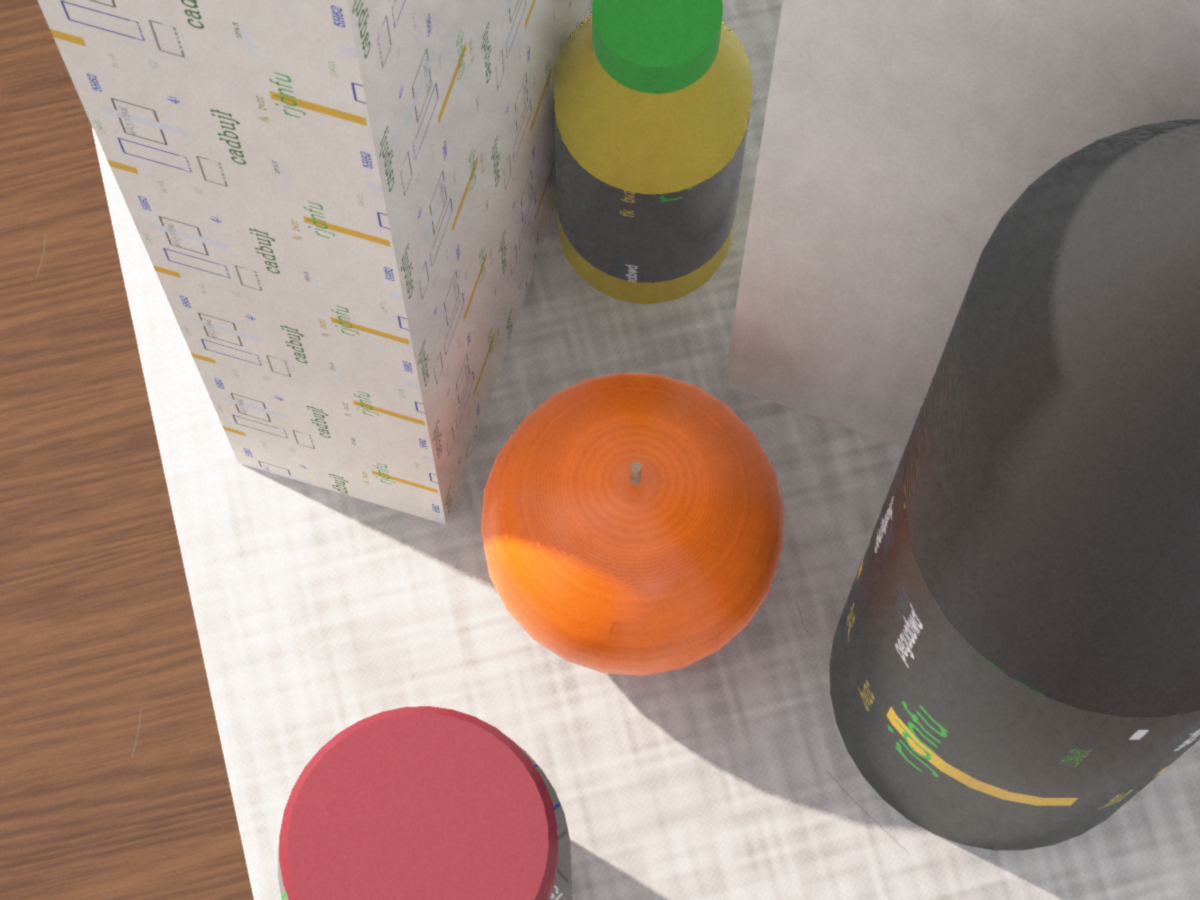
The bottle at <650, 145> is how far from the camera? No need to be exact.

The bottle at <650, 145> lies at roughly 22 in from the camera.

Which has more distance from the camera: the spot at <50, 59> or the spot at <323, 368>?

Of the spot at <323, 368> and the spot at <50, 59>, the one farther from the camera is the spot at <50, 59>.

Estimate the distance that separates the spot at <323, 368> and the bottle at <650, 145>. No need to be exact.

Measured in 3D, the distance from the spot at <323, 368> to the bottle at <650, 145> is 4 in.

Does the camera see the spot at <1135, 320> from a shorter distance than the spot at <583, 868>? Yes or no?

Yes

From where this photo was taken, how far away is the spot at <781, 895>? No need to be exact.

Measured from the camera, the spot at <781, 895> is 24 in away.

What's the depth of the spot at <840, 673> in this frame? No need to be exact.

The distance from the camera to the spot at <840, 673> is 23 in.

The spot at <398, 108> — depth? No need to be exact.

From the lens, the spot at <398, 108> is about 17 in away.

